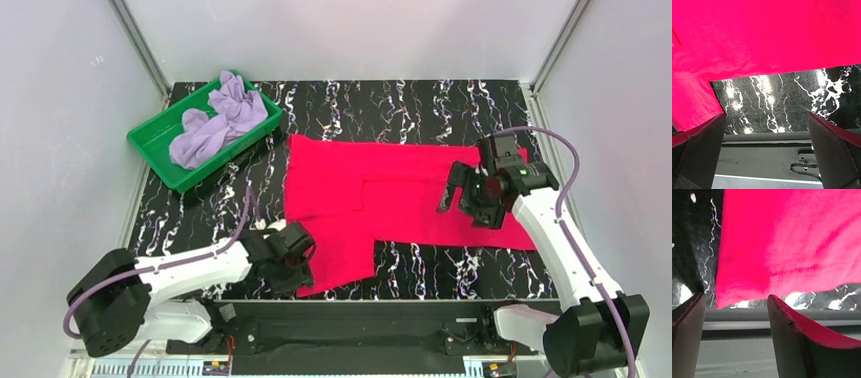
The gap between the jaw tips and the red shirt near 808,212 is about 7.5 cm.
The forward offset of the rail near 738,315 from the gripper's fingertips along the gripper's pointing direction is 0.6 cm.
